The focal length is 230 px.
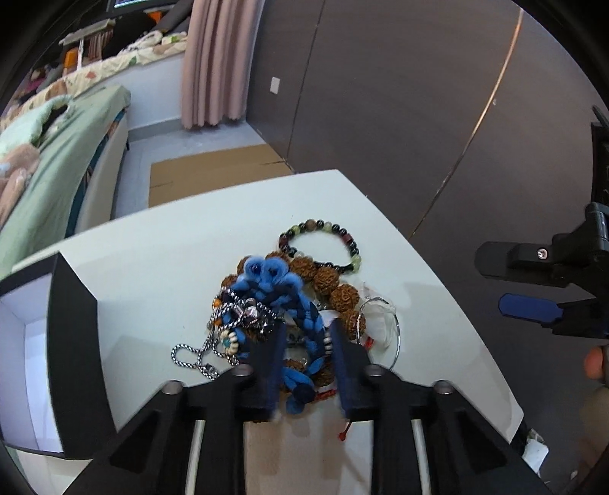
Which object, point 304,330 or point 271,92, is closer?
point 304,330

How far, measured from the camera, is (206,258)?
0.168 m

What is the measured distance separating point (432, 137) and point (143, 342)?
63.6 cm

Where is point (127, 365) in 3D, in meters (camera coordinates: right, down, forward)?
(-0.114, 0.064, 0.107)

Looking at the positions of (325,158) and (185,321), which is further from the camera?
(325,158)

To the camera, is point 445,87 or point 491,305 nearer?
point 445,87

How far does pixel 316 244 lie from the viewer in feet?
0.647

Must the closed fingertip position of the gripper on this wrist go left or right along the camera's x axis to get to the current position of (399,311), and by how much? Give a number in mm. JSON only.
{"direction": "right", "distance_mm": 73}

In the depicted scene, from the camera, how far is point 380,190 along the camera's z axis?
0.656m

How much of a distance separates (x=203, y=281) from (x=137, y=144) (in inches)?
61.17

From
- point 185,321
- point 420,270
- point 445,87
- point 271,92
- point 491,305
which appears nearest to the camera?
point 185,321

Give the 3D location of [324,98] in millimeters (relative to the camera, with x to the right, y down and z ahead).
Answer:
(66, -617, 712)

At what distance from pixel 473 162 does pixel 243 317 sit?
21.34 inches

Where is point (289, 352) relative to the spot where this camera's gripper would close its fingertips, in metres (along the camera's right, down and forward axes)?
(-0.010, 0.019, 0.008)

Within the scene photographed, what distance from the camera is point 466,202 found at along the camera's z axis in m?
0.432

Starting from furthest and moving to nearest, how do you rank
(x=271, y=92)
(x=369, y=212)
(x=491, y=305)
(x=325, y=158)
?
(x=271, y=92)
(x=325, y=158)
(x=491, y=305)
(x=369, y=212)

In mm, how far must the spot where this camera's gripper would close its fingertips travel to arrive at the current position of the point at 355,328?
30

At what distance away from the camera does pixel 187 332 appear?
5.22 inches

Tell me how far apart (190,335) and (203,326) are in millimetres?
10

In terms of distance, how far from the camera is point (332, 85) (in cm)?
64.9

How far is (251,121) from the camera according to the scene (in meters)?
1.313

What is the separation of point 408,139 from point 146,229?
605mm

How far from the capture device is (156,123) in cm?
107.9

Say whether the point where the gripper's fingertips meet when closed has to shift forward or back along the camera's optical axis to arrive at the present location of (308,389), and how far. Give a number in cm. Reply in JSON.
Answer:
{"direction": "back", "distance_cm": 3.1}

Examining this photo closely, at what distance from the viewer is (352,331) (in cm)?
13.5

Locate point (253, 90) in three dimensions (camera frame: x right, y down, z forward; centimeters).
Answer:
(-33.5, -110.3, 115.1)

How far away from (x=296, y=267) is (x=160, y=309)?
0.099 metres
